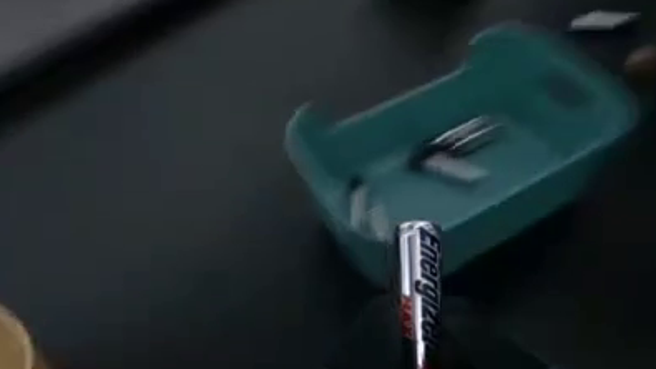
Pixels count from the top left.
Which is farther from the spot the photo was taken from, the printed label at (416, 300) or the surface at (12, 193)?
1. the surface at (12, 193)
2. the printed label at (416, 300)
1. the surface at (12, 193)
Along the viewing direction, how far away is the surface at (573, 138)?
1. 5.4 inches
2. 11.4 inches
2. 11.4 inches
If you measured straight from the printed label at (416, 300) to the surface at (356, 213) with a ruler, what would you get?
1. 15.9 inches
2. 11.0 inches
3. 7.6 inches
3. 7.6 inches
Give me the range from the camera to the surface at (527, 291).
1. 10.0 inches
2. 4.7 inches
1. 10.0 inches
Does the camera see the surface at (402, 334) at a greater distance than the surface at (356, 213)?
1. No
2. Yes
1. No
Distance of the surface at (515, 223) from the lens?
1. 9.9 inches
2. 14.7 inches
1. 9.9 inches
